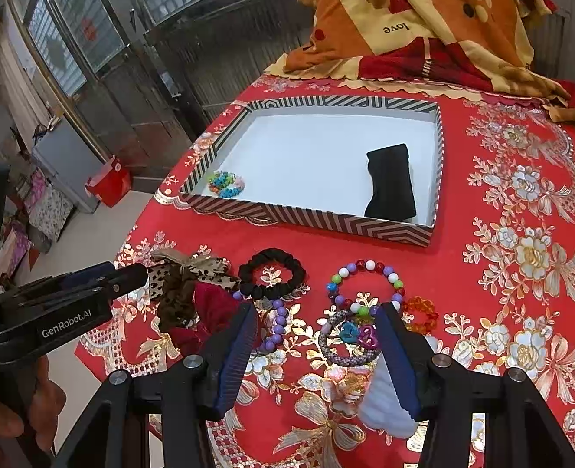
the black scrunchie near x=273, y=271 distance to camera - 28.4cm
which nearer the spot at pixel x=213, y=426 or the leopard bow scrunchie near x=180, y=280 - the spot at pixel x=213, y=426
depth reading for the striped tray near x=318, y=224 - 28.3cm
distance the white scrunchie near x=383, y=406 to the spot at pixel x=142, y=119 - 180.9cm
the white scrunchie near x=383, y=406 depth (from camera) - 15.2cm
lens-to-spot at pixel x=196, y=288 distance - 25.4cm
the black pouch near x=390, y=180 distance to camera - 26.0cm
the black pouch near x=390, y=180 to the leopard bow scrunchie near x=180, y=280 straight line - 26.5cm
